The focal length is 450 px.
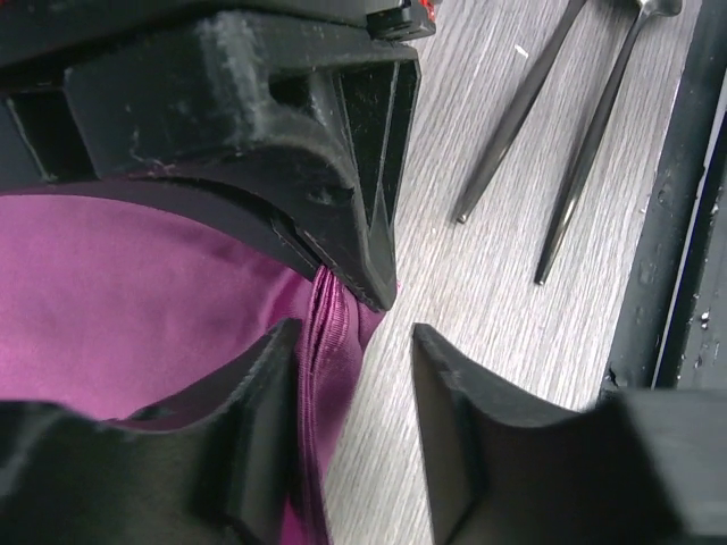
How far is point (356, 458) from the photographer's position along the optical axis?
0.610 feet

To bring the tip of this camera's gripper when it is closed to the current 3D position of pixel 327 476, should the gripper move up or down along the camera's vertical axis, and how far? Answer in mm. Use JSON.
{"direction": "down", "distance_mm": 64}

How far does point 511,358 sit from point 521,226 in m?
0.06

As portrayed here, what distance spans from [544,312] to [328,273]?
13.6 cm

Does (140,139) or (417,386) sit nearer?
(140,139)

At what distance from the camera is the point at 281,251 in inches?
4.49

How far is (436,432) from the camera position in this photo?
3.90 inches

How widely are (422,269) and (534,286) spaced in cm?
5.8

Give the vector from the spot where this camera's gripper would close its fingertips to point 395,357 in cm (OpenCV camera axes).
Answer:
(1.7, 1.8, 4.6)

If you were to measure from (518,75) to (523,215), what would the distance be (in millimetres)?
74

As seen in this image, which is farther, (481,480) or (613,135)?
(613,135)

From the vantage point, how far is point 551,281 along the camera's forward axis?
0.715ft

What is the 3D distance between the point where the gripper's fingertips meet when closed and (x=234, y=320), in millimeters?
54

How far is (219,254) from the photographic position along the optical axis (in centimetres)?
17.6

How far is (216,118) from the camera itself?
45 mm

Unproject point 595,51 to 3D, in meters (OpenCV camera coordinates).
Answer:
(0.127, -0.122, 0.242)

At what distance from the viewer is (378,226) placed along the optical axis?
0.413 ft

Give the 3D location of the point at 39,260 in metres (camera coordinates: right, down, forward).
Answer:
(-0.119, -0.005, 0.161)

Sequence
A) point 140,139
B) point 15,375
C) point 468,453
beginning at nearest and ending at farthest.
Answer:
point 140,139, point 468,453, point 15,375

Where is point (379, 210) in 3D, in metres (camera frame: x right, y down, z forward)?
(0.004, -0.019, 0.129)

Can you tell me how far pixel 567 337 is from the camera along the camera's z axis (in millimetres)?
216

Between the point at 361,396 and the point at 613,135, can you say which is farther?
the point at 613,135

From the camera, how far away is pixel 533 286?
0.706 feet

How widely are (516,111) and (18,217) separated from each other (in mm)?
220

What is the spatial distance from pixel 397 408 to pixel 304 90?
155 mm

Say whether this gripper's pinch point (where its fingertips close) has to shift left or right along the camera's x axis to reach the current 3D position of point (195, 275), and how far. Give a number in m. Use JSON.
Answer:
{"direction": "left", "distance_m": 0.062}

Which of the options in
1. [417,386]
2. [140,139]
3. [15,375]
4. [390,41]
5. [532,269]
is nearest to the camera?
[140,139]
